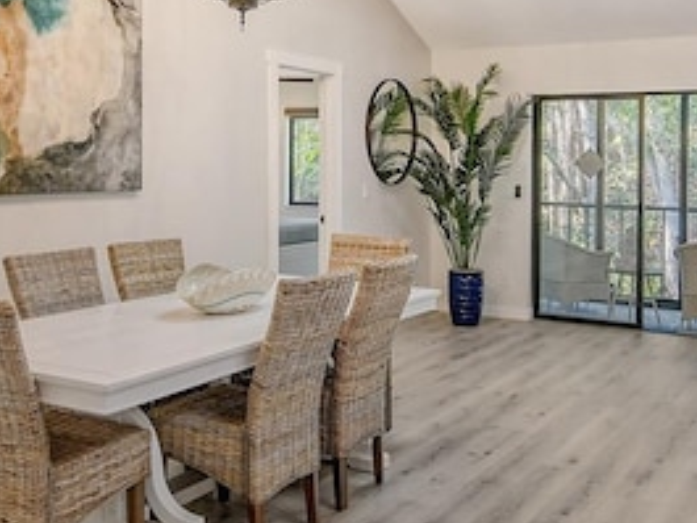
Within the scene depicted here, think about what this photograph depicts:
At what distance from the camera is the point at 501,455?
4102 millimetres

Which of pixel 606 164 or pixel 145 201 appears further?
pixel 606 164

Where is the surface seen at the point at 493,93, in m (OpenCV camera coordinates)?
(1.21, -1.43, 7.66)

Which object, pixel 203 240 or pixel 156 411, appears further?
pixel 203 240

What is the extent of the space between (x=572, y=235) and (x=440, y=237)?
1.12 meters

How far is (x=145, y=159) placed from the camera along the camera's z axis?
4820 millimetres

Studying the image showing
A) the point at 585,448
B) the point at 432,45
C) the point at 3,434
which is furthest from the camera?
the point at 432,45

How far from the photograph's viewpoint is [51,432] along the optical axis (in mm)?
2885

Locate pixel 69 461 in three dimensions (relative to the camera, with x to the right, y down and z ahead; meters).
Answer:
(-0.78, 0.56, 2.55)

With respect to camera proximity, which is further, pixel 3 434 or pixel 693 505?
pixel 693 505

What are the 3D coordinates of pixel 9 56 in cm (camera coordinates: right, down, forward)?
(-149, -90, 388)

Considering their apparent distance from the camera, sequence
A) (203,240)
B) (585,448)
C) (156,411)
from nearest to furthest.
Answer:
(156,411) → (585,448) → (203,240)

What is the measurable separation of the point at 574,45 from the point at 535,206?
1346mm

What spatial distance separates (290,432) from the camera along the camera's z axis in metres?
3.04

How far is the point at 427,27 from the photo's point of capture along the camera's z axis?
756 centimetres

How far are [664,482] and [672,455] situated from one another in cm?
37

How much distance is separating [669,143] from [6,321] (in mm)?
5965

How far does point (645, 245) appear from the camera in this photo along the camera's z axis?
7.23 metres

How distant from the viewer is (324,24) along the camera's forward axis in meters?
6.41

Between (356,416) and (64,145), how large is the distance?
1.96 m

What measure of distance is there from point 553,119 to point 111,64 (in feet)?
14.0

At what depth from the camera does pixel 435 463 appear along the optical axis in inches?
157

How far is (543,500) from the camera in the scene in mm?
3584
